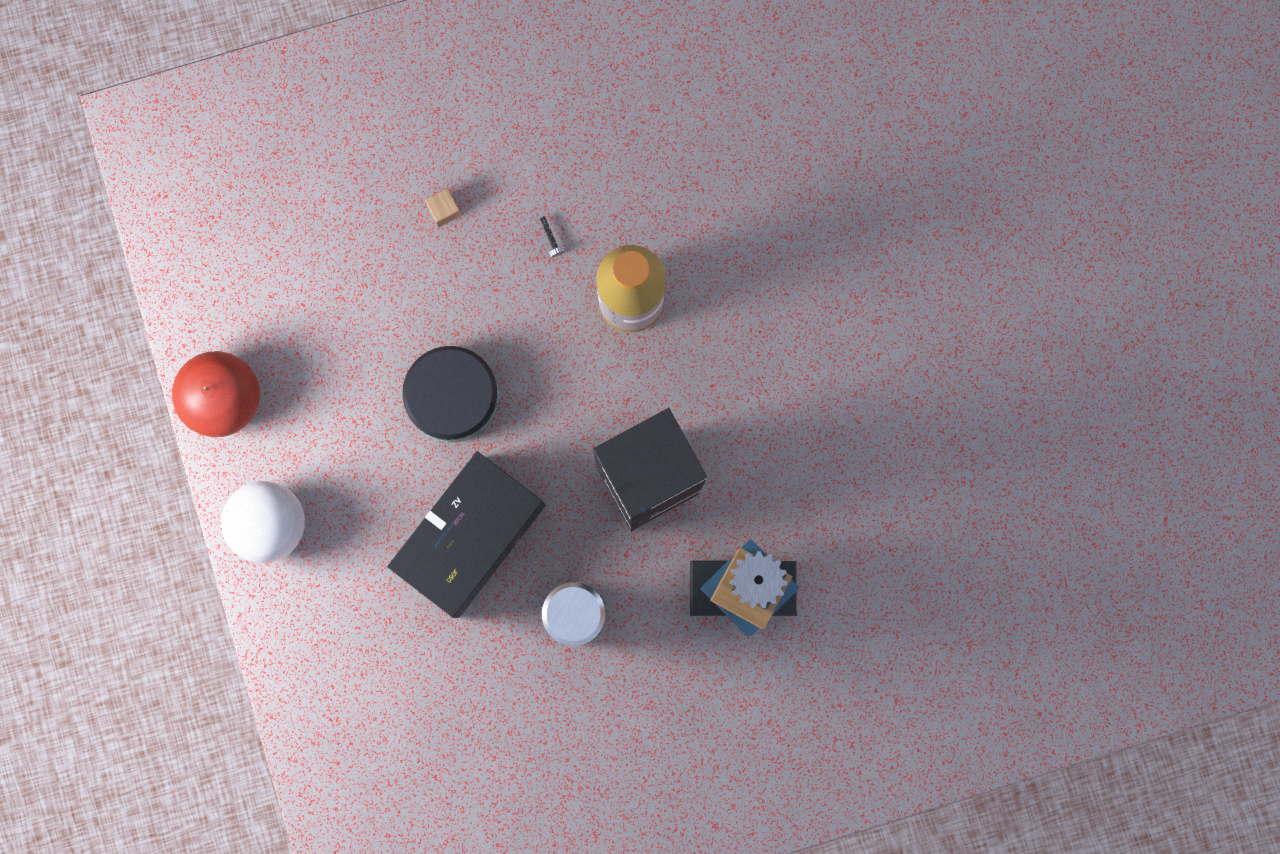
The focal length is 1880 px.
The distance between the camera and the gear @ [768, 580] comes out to 1.52 m.
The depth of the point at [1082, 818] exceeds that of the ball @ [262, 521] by 0.71 m.
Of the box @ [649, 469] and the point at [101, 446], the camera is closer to the box @ [649, 469].
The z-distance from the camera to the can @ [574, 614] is 1.56 m.
